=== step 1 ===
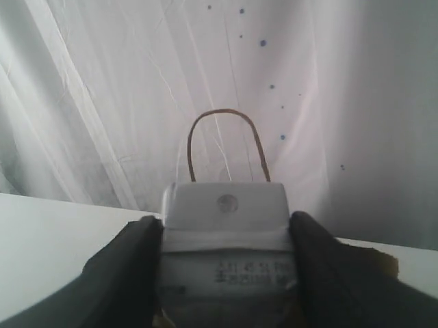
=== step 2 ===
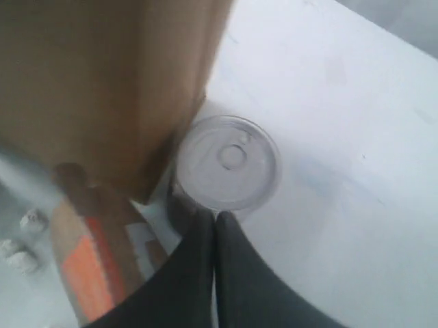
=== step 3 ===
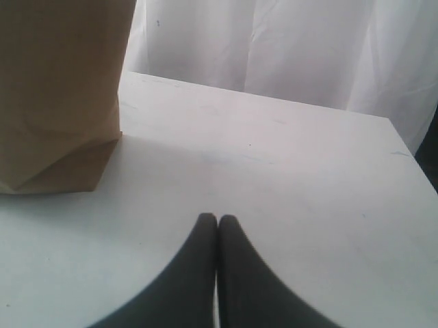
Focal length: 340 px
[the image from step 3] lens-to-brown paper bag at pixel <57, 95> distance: 31.4 centimetres
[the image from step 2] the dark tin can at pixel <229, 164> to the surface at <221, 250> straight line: 14.5 centimetres
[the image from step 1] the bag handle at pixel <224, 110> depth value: 66.2 centimetres
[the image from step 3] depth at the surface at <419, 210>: 44.1 centimetres
